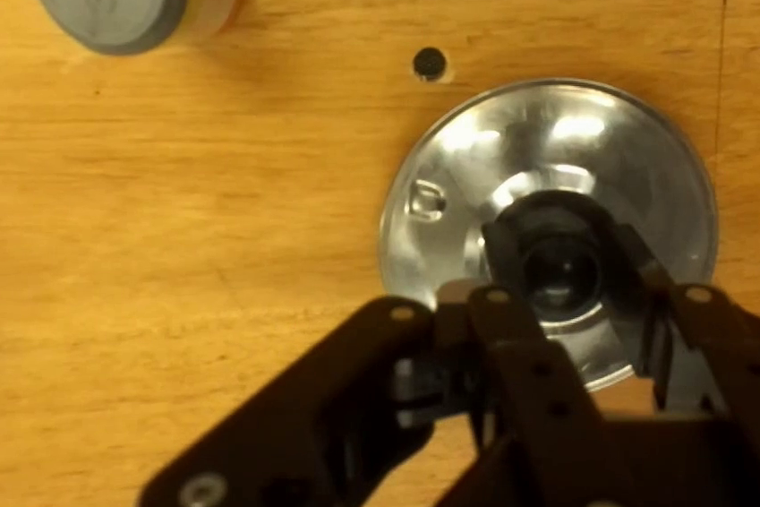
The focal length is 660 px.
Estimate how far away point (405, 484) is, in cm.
21.3
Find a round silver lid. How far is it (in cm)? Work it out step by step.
Location: (556, 133)
Edges: (386, 203), (706, 173)
Size in pixels = sqrt((706 - 386)**2 + (203 - 173)**2) = 321 px
True size ~ 8.6 cm
Depth = focal length * true size / size in pixels = 660 * 8.6 / 321 = 17.7 cm
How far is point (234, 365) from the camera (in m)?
0.201
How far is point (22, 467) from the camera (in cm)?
20.9
